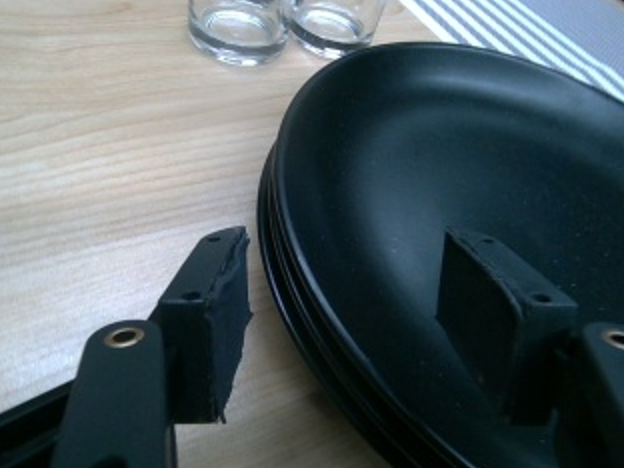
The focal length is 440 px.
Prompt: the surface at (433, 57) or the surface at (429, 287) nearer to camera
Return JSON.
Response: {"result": "surface at (429, 287)"}

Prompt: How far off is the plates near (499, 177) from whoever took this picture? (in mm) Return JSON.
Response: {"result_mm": 201}

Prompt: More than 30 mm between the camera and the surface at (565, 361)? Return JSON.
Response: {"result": true}

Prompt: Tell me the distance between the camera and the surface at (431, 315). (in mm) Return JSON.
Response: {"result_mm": 141}

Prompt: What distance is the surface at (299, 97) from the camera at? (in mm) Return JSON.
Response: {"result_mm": 165}

